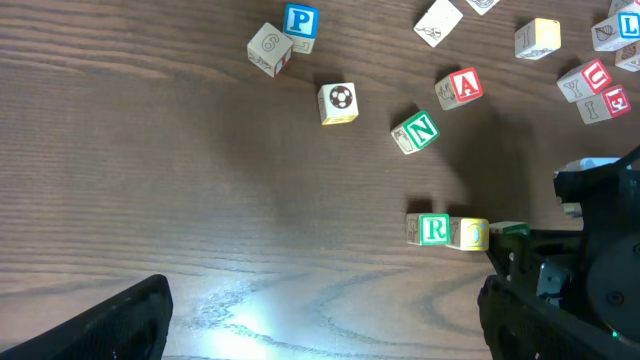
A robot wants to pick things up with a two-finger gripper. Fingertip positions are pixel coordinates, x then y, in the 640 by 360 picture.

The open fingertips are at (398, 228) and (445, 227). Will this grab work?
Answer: Yes

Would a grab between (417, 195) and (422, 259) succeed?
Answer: Yes

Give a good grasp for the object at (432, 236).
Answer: [[407, 205], [439, 246]]

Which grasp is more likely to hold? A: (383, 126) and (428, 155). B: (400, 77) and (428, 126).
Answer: A

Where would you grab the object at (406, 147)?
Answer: [[395, 110], [423, 160]]

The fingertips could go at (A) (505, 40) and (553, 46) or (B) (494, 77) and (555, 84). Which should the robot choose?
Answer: A

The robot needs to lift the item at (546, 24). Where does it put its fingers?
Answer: [[518, 21], [537, 69]]

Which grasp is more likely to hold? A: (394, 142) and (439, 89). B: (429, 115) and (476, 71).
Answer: B

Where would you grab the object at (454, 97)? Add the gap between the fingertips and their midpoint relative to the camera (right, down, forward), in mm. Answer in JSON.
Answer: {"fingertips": [[421, 73], [479, 114]], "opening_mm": 77, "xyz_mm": [135, -90, 339]}

